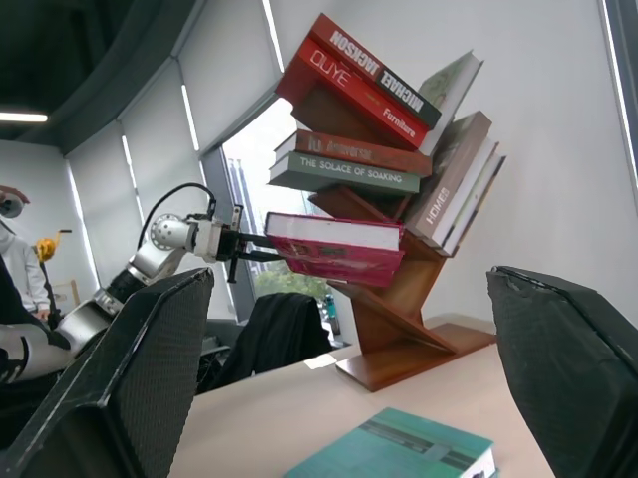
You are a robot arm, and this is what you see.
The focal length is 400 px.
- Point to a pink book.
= [334, 249]
